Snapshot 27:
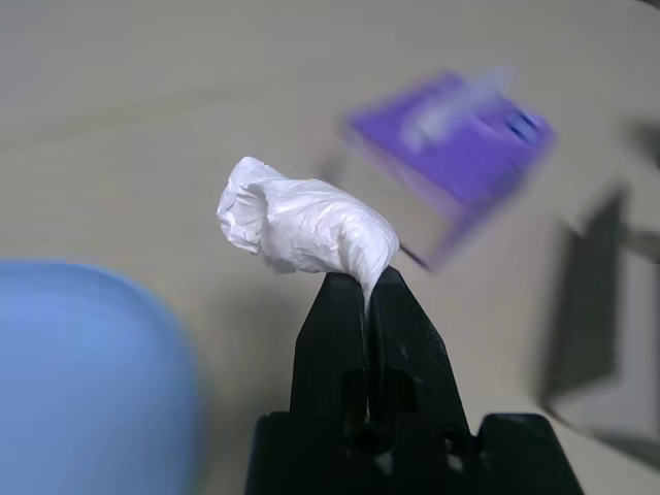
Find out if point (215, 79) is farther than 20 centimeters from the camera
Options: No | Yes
Yes

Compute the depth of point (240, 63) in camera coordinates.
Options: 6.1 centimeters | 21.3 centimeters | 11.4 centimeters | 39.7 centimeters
39.7 centimeters

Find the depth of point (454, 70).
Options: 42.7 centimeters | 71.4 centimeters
42.7 centimeters

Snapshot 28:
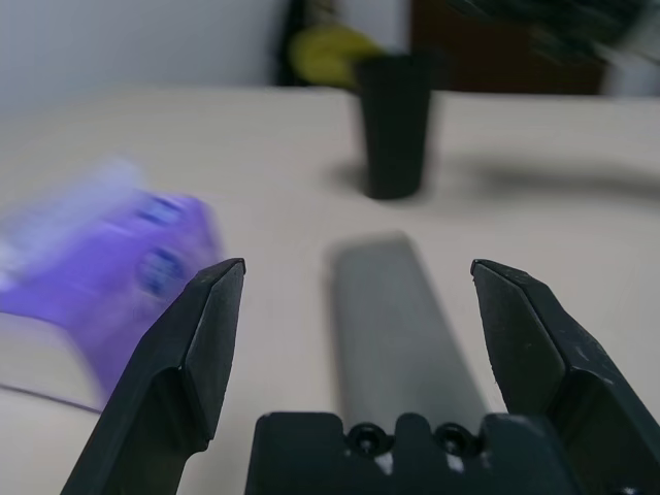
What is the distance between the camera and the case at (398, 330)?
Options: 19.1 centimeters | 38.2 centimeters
19.1 centimeters

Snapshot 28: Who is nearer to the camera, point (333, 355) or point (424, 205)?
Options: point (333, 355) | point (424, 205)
point (333, 355)

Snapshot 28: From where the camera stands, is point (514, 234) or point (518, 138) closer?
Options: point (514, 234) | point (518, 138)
point (514, 234)

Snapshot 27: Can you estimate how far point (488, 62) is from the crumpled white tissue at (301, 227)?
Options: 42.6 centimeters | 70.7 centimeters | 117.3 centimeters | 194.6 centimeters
42.6 centimeters

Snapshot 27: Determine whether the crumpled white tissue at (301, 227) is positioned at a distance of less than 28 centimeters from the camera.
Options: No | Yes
Yes

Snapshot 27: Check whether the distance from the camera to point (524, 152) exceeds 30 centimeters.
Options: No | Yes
No

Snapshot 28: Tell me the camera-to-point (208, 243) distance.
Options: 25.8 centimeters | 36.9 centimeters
25.8 centimeters

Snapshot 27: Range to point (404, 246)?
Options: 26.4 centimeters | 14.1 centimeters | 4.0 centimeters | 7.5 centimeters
26.4 centimeters

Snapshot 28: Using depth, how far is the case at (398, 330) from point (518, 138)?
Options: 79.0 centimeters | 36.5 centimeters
36.5 centimeters

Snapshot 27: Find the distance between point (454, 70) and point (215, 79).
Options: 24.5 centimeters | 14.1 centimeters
24.5 centimeters

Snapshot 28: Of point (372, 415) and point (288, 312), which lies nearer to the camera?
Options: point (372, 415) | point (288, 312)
point (372, 415)

